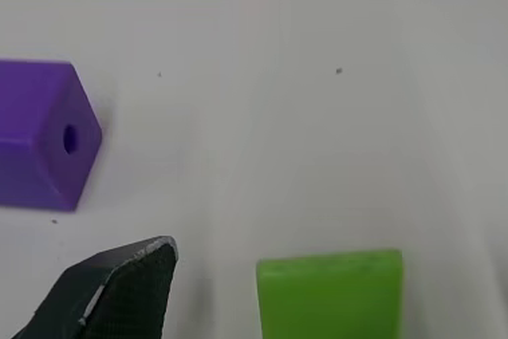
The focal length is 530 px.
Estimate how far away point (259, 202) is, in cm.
14.3
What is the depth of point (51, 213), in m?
0.14
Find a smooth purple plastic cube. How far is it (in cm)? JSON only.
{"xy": [8, 127], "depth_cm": 12.0}
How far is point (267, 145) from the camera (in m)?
0.15
